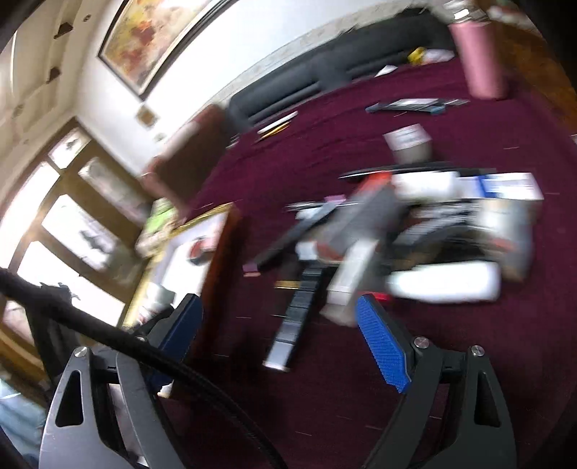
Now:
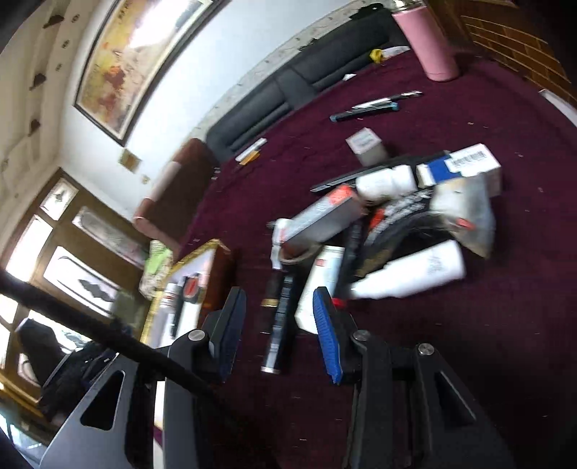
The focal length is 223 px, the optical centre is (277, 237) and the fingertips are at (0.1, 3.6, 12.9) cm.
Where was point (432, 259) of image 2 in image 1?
[470, 272]
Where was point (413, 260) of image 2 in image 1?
[449, 269]
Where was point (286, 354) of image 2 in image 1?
[299, 347]
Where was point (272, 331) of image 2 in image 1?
[284, 315]
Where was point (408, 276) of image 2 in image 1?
[443, 284]
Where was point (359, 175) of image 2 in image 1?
[395, 172]
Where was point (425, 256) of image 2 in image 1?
[463, 268]
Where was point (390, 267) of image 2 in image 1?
[424, 271]
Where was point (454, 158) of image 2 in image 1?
[499, 178]
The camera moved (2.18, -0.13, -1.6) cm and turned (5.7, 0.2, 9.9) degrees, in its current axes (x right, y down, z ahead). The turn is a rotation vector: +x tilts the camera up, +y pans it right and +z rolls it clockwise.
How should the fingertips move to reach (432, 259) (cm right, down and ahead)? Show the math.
Same point in image 1: (470, 272)
Lens distortion: too large to triangulate
Depth by eye ~ 12.0 cm
Right of the camera ~ 10.2 cm
Down from the camera ~ 1.5 cm
Offset = (right, down, depth) - fingertips = (10.2, 1.5, 12.0) - (0.1, 3.6, 12.9) = (10.1, -2.1, -0.9) cm
Would closing now pinch that exact spot? no
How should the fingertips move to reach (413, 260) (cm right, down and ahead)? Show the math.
Same point in image 1: (449, 269)
Lens distortion: too large to triangulate
Depth by eye ~ 13.1 cm
Right of the camera ~ 9.3 cm
Down from the camera ~ 1.6 cm
Offset = (right, down, depth) - fingertips = (9.3, 1.6, 13.1) - (0.1, 3.6, 12.9) = (9.2, -2.0, 0.2) cm
Would closing now pinch that exact spot? no
